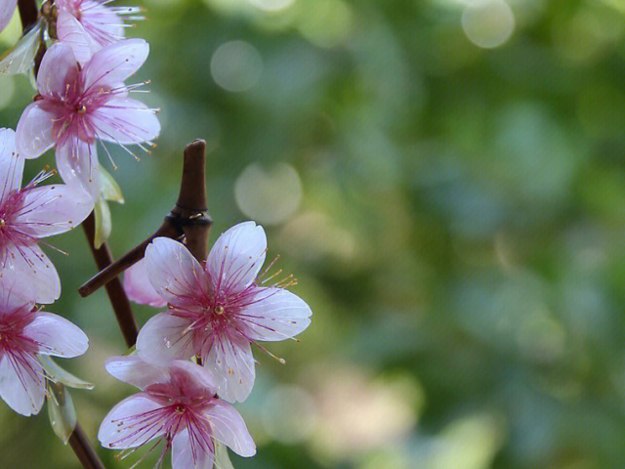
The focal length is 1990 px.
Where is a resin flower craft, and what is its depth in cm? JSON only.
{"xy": [218, 307], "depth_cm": 44.1}
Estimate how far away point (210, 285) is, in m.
0.438
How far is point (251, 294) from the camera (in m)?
0.441
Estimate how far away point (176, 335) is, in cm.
44.1
